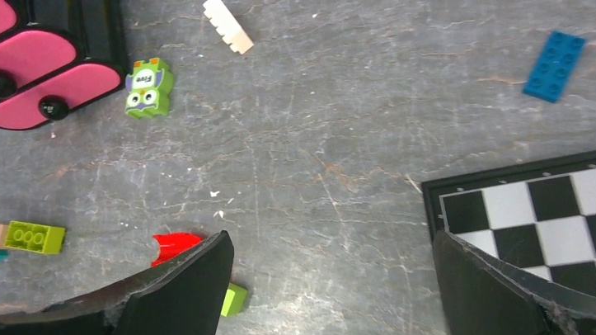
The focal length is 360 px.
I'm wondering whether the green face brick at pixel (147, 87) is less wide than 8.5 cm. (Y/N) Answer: Y
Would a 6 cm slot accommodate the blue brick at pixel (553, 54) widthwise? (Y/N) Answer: Y
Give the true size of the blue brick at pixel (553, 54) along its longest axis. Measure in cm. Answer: 6.7
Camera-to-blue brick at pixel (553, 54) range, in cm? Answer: 32.5
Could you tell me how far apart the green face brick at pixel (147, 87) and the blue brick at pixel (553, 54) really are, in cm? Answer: 43.9
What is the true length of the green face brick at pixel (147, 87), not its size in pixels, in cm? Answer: 7.3
